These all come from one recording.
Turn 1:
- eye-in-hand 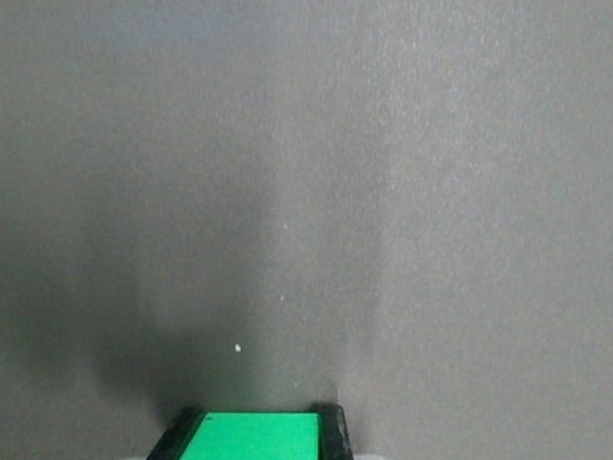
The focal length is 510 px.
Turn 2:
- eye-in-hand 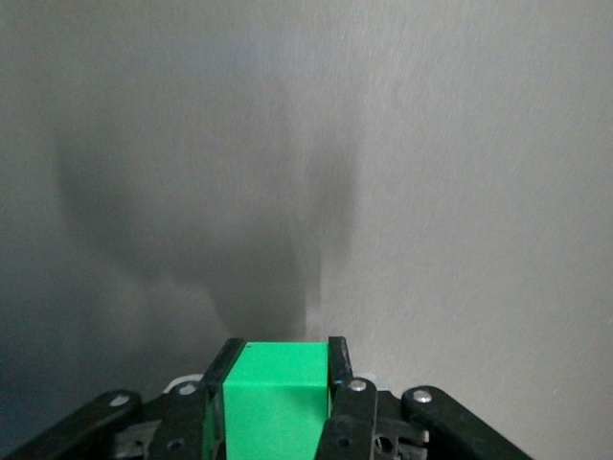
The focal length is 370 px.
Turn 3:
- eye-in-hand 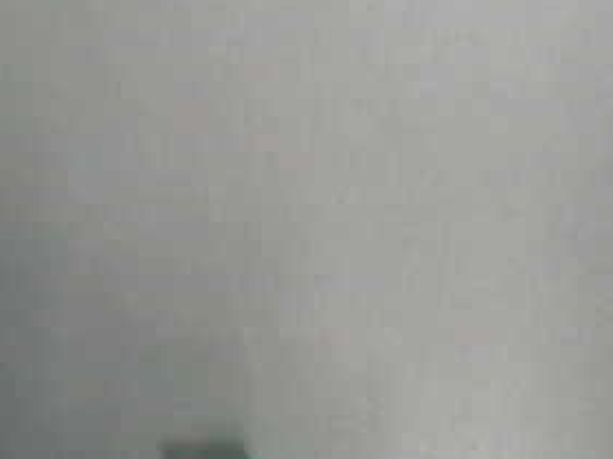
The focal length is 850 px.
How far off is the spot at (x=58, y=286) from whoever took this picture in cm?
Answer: 37.9
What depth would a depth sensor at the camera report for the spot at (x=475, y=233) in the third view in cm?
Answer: 36.2
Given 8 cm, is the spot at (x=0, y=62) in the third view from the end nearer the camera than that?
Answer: No.
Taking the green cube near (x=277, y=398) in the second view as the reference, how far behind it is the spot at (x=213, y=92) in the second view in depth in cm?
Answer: 5.2
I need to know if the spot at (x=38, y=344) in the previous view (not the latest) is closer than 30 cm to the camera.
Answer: Yes.
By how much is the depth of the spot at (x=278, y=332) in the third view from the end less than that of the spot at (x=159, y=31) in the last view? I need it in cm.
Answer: 20.5
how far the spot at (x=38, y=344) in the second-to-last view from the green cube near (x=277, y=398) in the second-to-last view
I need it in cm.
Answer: 14.7
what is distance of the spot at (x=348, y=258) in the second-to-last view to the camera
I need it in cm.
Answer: 18.9
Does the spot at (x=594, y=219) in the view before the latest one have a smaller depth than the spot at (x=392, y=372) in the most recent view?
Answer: Yes.
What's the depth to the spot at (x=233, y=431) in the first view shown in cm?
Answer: 14.0
